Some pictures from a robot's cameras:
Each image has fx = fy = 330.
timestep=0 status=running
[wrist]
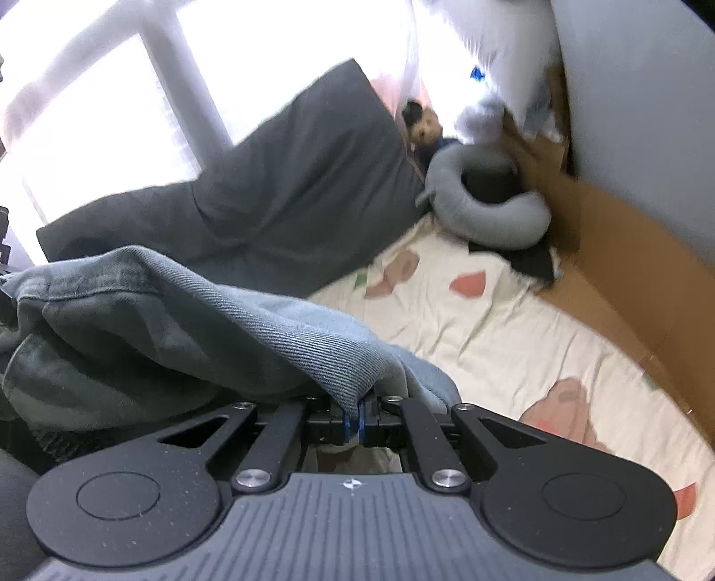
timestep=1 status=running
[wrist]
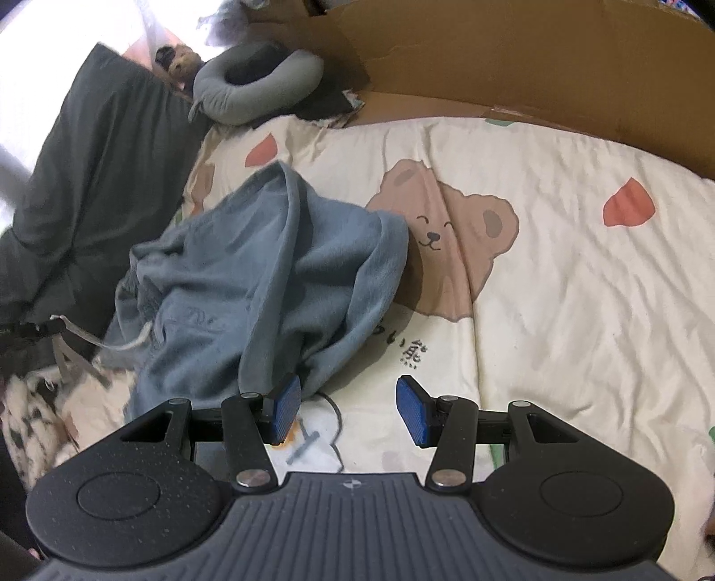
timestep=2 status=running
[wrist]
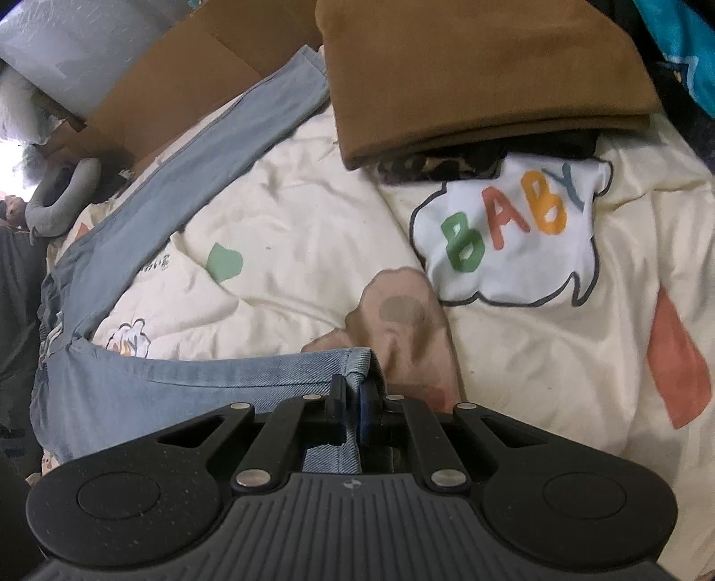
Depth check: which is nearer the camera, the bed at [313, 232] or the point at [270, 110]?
bed at [313, 232]
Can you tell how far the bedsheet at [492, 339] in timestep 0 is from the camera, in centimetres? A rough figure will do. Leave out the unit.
54
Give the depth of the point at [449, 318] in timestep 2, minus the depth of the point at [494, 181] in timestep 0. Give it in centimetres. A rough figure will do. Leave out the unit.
-42
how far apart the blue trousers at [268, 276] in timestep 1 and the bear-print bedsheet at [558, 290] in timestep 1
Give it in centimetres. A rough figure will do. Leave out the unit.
26
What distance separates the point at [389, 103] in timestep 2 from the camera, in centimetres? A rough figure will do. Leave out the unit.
23
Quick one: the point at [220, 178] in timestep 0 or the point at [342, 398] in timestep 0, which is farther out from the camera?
point at [220, 178] in timestep 0
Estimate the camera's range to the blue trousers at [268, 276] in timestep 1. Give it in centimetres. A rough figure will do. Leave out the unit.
30
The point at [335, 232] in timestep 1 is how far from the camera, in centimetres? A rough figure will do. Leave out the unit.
34
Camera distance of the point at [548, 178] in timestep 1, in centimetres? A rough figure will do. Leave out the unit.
29
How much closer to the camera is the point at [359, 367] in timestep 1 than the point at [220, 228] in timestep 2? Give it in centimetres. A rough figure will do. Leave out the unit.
7
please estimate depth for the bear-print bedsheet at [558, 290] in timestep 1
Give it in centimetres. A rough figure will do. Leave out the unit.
24
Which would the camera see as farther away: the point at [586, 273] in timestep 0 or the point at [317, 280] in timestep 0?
point at [317, 280] in timestep 0
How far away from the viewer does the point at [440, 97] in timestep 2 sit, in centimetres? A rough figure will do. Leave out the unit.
21
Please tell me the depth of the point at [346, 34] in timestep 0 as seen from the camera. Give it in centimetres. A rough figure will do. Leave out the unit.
57
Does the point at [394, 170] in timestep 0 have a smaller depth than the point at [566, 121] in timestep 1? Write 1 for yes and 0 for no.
0
